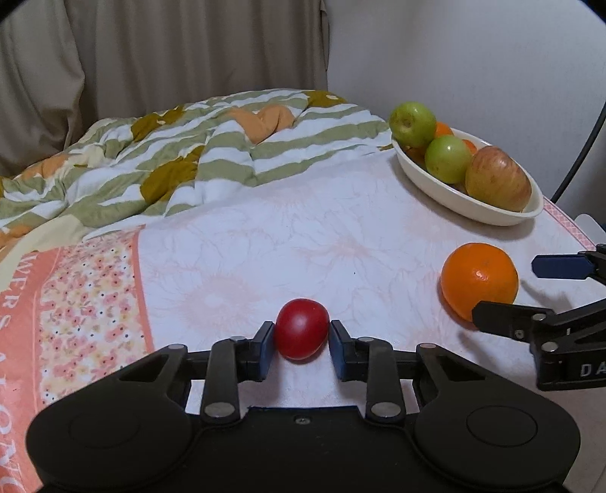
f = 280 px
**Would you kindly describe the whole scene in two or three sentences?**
A black gripper reaches in from the bottom of the view, with its jaws on either side of a small, shiny red fruit resting on a pale cloth. To the right are an orange, part of another black gripper and a light-coloured bowl of fruit. A striped, leafy-patterned bedspread and grey-brown curtains fill the background on the left.

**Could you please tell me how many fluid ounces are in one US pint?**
16 US fluid ounces

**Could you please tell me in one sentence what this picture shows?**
A black robotic gripper is positioned around a small red fruit on a cloth-covered surface, with other fruit nearby and a patterned bedspread behind.

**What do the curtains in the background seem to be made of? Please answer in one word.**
Fabric

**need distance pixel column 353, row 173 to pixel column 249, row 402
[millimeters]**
around 241 millimetres

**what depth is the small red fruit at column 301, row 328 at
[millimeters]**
around 146 millimetres

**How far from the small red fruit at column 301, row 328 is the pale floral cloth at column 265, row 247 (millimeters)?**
around 87 millimetres

